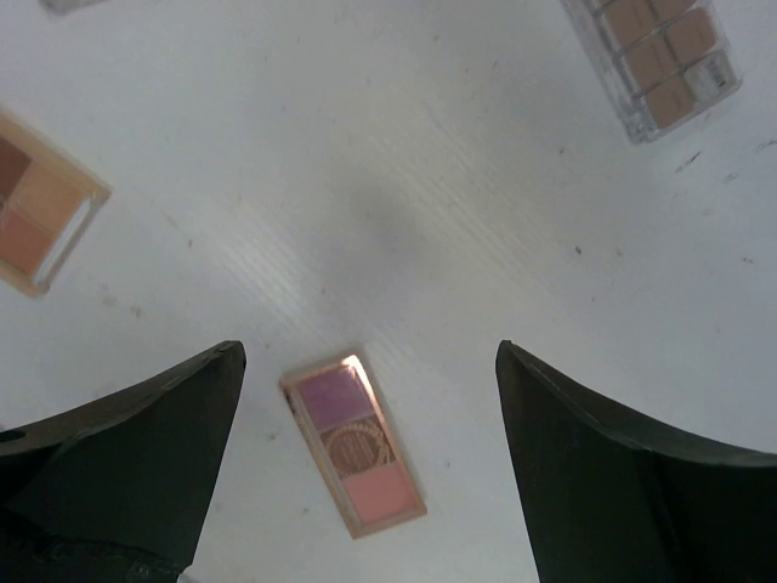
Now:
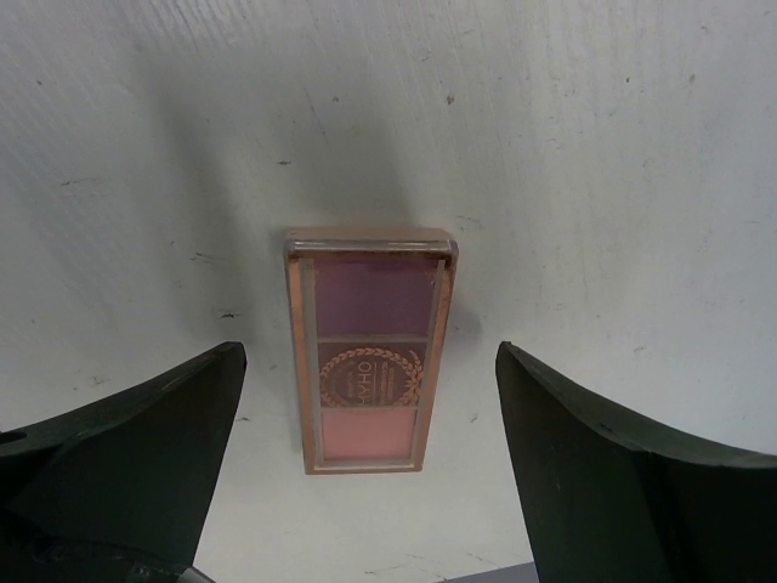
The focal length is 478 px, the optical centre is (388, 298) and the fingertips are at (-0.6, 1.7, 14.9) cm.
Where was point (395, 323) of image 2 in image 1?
[349, 405]
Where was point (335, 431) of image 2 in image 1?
[354, 495]
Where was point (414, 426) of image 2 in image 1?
[404, 478]
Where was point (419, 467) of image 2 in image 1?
[425, 510]
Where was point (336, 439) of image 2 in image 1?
[358, 501]
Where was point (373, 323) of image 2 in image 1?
[338, 409]
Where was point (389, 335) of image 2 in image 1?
[353, 416]
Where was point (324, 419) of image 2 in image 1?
[344, 487]
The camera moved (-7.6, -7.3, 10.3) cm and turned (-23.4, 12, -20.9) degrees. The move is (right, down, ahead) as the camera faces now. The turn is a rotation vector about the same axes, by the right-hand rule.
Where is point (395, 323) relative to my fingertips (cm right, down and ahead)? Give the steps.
In image 1: (349, 405)
Lens distortion: small
With the camera's turn undone = (349, 405) rotated by (23.4, -12, 20.9) degrees = (245, 170)
Shift in y = 170 - 323 = -153 px
Pixels from centre = 170 - 298 = -128 px
Depth = (focal length * move down - pixels from centre * move ahead) / shift = (478 * (-7.3) - (-128) * 10.3) / (-153) = (-3489.4 - (-1318.4)) / (-153) = -2171 / (-153) = 14.2 cm
Right of the camera = (x - centre x) * depth / focal length = (395 - 388) * 14.2 / 478 = 0.2 cm
Down from the camera = (y - centre y) * depth / focal length = (323 - 298) * 14.2 / 478 = 0.7 cm
Offset = (right, down, depth) - fingertips = (0.2, 0.7, 14.2) - (-0.6, 1.7, 14.9) = (0.8, -1.0, -0.7) cm
Between the fingers? maybe
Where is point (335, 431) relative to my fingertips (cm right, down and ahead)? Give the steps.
In image 1: (354, 495)
Lens distortion: small
With the camera's turn undone = (354, 495) rotated by (23.4, -12, 20.9) degrees = (225, 255)
Shift in y = 255 - 431 = -176 px
Pixels from centre = 255 - 298 = -43 px
Depth = (focal length * move down - pixels from centre * move ahead) / shift = (478 * (-7.3) - (-43) * 10.3) / (-176) = (-3489.4 - (-442.9)) / (-176) = -3046.5 / (-176) = 17.3 cm
Right of the camera = (x - centre x) * depth / focal length = (335 - 388) * 17.3 / 478 = -1.9 cm
Down from the camera = (y - centre y) * depth / focal length = (431 - 298) * 17.3 / 478 = 4.8 cm
Offset = (right, down, depth) - fingertips = (-1.9, 4.8, 17.3) - (-0.6, 1.7, 14.9) = (-1.3, 3.1, 2.4) cm
Between the fingers? no
